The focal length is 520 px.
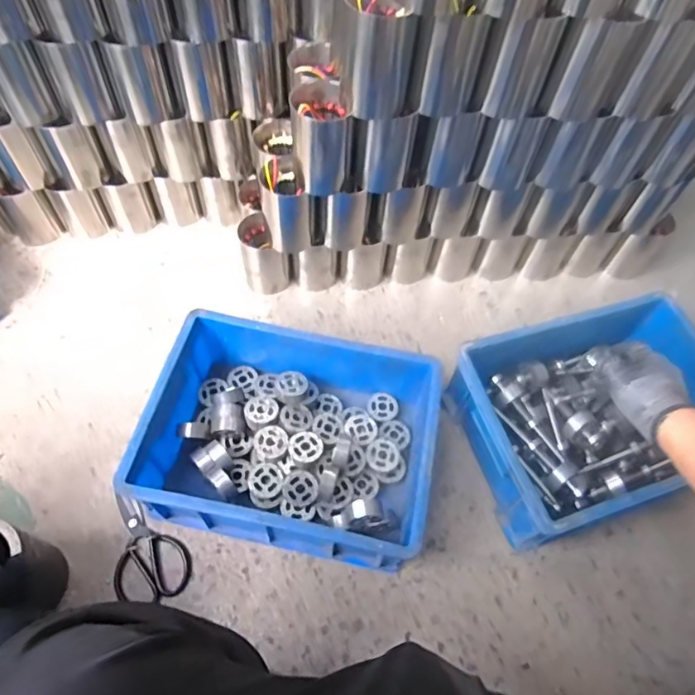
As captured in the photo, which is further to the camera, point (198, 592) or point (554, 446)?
point (554, 446)

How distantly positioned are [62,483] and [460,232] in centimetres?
77.9

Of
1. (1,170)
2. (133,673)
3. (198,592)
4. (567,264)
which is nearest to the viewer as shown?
(133,673)

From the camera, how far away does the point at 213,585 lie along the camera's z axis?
0.736 meters

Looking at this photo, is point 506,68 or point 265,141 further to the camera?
point 265,141

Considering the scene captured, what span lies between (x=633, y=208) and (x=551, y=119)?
0.303m

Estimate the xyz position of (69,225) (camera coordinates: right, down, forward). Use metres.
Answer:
(-0.542, -0.238, 1.015)

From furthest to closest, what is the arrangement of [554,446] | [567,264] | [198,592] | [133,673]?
[567,264]
[554,446]
[198,592]
[133,673]

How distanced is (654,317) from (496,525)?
464 millimetres

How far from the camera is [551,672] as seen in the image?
2.318ft

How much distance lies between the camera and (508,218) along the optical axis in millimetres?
907

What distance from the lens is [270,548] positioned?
2.510 ft

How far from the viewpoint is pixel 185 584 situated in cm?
73.1

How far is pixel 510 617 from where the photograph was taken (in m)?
0.737

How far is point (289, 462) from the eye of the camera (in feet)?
2.560

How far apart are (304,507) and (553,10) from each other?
716 millimetres

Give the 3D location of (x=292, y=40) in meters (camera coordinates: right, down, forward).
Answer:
(-0.082, -0.461, 0.781)

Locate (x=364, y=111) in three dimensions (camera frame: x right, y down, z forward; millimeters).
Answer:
(23, -315, 695)

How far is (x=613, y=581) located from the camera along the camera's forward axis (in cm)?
76.8

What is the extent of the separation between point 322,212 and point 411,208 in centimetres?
15.0

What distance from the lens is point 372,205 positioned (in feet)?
2.801

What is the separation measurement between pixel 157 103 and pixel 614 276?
91.8 centimetres
